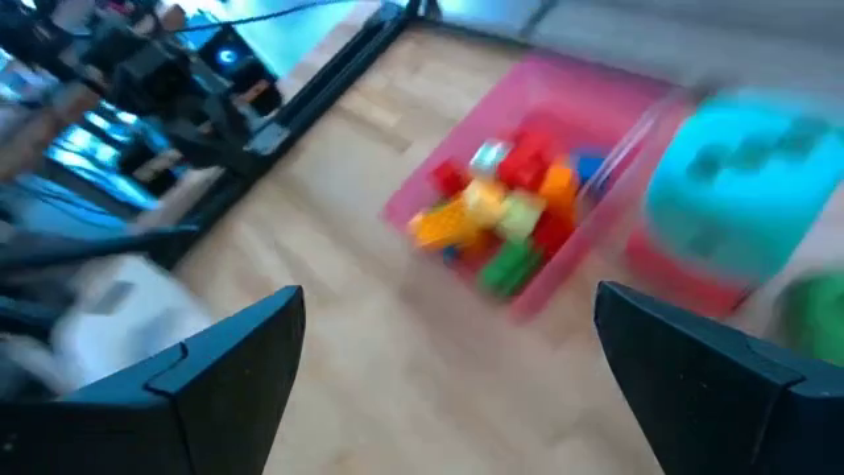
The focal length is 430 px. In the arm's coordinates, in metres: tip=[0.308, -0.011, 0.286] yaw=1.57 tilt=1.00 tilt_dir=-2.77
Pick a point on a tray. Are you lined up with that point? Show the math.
Tray: at (620, 185)
Spot straight below the gripper: (622, 432)
Error right in the picture ≈ 0.047 m
Error up in the picture ≈ 0.189 m
Picture right, in the arm's axes = (cos(yaw), sin(yaw)) = (cos(1.57), sin(1.57)) = (0.001, 1.000)
Picture up, in the arm's axes = (-sin(yaw), cos(yaw)) = (-1.000, 0.001)
Move = error right × picture right + error up × picture up = 0.047 × (0.001, 1.000) + 0.189 × (-1.000, 0.001) = (-0.189, 0.047) m
Target = tip + move = (0.308, -0.011) + (-0.189, 0.047) = (0.119, 0.036) m
Distance to move = √((-0.189)² + 0.047²) = 0.195 m
Lined up (within 0.02 m)? 0.195 ≥ 0.02, so no
